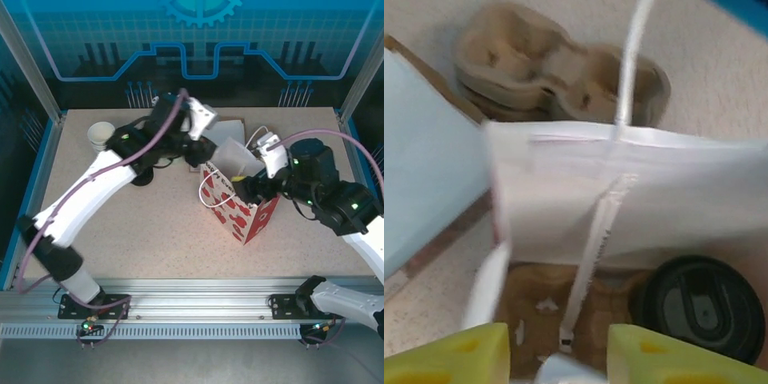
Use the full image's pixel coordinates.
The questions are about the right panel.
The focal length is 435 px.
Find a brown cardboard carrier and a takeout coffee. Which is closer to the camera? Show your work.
Brown cardboard carrier: pixel (541, 310), depth ≈ 40.7 cm
Takeout coffee: pixel (699, 310), depth ≈ 30.0 cm
Compare the depths: 30.0 < 40.7
Closer: takeout coffee
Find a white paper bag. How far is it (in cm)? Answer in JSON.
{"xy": [719, 193], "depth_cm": 24.8}
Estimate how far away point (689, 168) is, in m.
0.221
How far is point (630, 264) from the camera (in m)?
0.382
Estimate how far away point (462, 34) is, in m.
0.426
